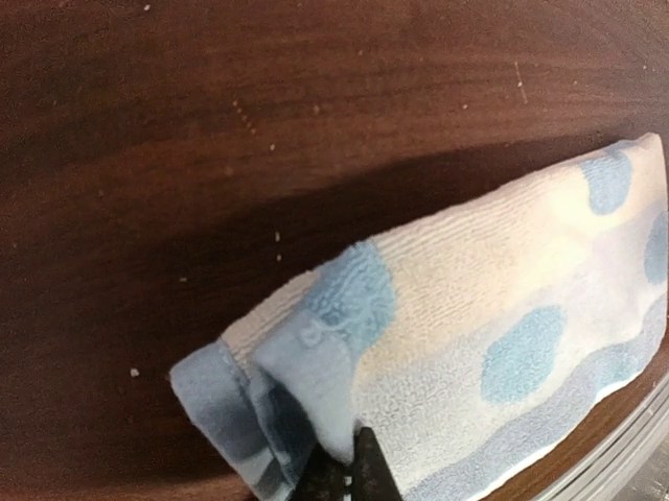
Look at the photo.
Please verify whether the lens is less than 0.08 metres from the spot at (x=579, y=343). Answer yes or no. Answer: No
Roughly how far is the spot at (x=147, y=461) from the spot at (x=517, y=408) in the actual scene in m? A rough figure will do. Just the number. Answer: 0.14
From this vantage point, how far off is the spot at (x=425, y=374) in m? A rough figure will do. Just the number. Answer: 0.10
